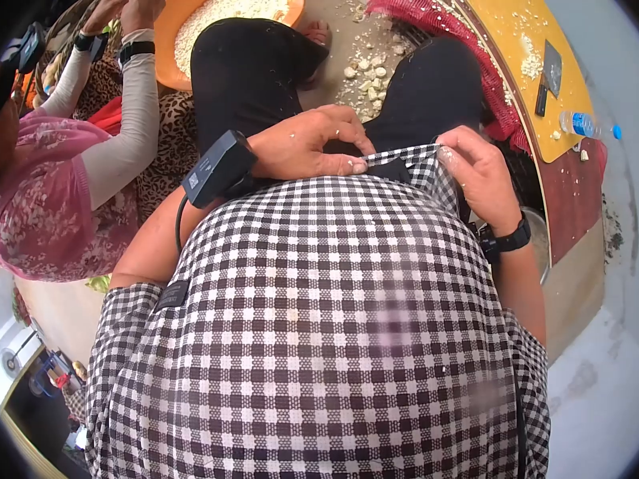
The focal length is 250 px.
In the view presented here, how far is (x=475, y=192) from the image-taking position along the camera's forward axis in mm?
216

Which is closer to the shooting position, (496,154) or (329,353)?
(329,353)

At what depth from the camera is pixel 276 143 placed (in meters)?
0.214

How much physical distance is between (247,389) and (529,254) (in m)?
1.315

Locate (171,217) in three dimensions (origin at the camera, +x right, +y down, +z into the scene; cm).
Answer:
(-15.0, -2.2, 21.5)

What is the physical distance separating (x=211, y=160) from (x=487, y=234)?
0.957ft

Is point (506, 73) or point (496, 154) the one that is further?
point (506, 73)

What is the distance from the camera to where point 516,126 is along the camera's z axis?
0.437 metres

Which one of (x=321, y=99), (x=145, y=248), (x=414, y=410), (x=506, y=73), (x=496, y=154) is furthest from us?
(x=321, y=99)

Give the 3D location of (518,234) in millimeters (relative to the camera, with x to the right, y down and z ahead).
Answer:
(218, -6, 202)

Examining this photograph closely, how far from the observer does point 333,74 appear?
25.70 inches

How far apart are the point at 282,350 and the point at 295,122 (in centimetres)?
20.0

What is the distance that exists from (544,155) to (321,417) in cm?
77.7

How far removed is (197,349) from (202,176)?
0.131 metres

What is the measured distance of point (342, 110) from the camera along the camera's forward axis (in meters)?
0.254

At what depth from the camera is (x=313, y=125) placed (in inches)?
8.61

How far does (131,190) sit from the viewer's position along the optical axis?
37.7 centimetres

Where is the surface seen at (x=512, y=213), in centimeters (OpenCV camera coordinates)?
(20.6, -2.8, 20.0)

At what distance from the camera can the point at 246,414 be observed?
9.5 centimetres

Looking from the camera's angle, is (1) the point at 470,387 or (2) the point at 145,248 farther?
(2) the point at 145,248

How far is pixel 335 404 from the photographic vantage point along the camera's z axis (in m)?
0.100

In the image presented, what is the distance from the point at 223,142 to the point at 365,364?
0.180 meters

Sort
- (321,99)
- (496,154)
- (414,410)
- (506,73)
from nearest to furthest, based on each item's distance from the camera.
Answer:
(414,410), (496,154), (506,73), (321,99)
